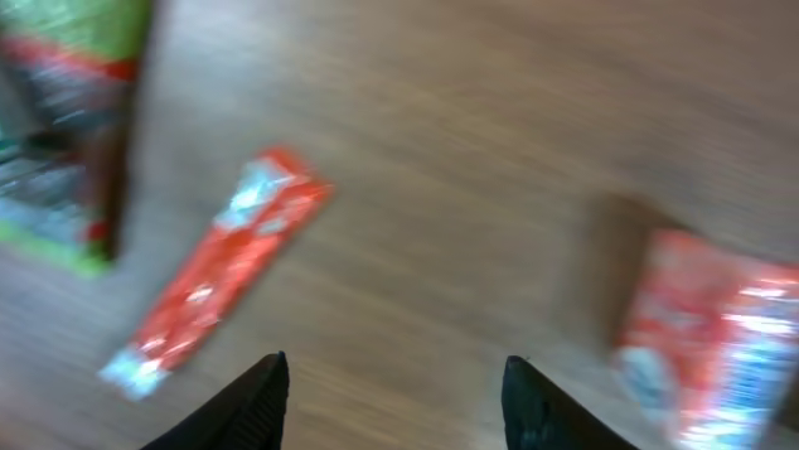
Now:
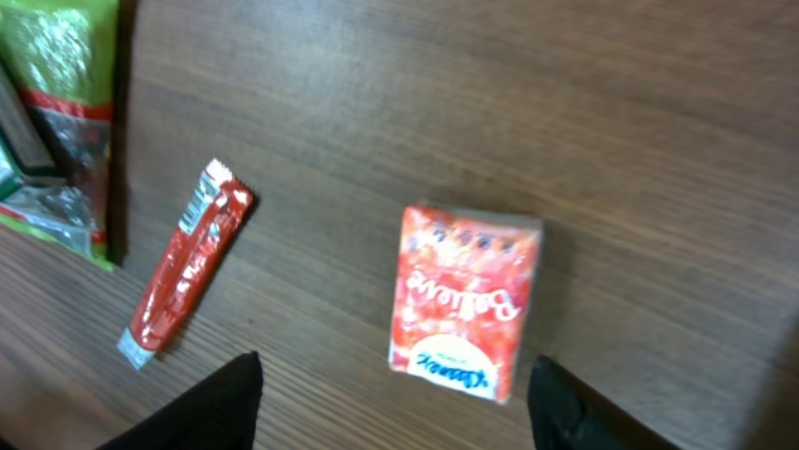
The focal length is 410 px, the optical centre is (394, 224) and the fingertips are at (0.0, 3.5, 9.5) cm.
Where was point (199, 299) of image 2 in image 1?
[236, 308]
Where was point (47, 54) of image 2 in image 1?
out of view
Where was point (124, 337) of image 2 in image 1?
[116, 358]
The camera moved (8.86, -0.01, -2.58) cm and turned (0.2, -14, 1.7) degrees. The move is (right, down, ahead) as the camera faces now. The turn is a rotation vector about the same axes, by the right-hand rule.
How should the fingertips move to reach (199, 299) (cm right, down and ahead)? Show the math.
Match in image 1: (236, 308)
Lens distortion: small
Corrected for the turn = (236, 308) rotated by (-0.2, 14, -1.7) degrees = (345, 307)
Parallax in x = 345 − 199 = 146 px
Pixels from centre = 345 − 394 = -49 px
Depth = (focal length × move right − pixels from centre × move ahead) ÷ parallax = (410 × 8.86 − (-49) × (-2.58)) ÷ 146 = (3632.6 − 126.42) ÷ 146 = 3506.18 ÷ 146 = 24.0 cm
Right of the camera = (x − centre x) × depth ÷ focal length = (199 − 394) × 24.0 ÷ 410 = -11.4 cm
Down from the camera = (y − centre y) × depth ÷ focal length = (299 − 224) × 24.0 ÷ 410 = 4.4 cm
From the fingertips = (right, down, depth) − fingertips = (-11.4, 4.4, 24.0) − (0.0, 3.5, 9.5) = (-11.4, 0.9, 14.5) cm
If I closed now, would that point be between the fingertips? no
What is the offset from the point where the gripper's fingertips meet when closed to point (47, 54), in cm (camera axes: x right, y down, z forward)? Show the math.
Match in image 1: out of view, so can't triangulate
Depth ≈ 21.5 cm
Right of the camera ≈ -18.4 cm
Down from the camera ≈ -9.0 cm
From the fingertips = (right, down, depth) − fingertips = (-18.4, -9.0, 21.5) − (0.0, 3.5, 9.5) = (-18.4, -12.5, 12.0) cm
If I closed now, would that point be between the fingertips? no
